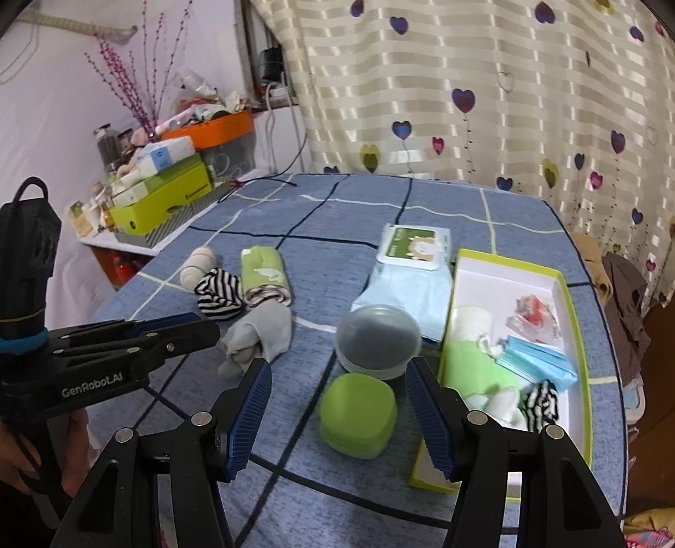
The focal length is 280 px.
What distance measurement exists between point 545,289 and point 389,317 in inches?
9.81

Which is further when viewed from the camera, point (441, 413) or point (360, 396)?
point (360, 396)

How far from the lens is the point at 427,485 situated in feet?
0.491

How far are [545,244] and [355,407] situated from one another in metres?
0.428

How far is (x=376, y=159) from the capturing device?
0.654m

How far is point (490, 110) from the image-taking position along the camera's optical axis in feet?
1.659

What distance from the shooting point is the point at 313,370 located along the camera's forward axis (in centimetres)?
26.4

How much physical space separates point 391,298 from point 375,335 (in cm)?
5.2

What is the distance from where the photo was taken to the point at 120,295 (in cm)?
40.0

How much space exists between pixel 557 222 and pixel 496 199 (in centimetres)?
14.9

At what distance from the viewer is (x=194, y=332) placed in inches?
6.17

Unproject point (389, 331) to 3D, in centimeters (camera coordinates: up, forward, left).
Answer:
(-4.7, 22.1, -4.2)

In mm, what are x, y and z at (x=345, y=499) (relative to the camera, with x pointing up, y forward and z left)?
(-172, 163, -7)

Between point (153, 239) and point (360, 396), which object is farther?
point (153, 239)

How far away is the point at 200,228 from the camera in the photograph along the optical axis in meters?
0.543

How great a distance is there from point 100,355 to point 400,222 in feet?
1.484

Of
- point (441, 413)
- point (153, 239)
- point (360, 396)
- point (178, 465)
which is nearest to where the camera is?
point (178, 465)

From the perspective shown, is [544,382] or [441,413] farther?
[544,382]

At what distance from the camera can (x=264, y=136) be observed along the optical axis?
819mm

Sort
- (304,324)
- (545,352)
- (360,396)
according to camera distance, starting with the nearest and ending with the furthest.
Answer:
1. (360,396)
2. (545,352)
3. (304,324)

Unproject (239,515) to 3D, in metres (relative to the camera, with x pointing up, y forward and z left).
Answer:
(-0.192, 0.150, 0.080)

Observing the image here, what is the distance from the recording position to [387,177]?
64.0 centimetres

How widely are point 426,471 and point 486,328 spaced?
5.96 inches
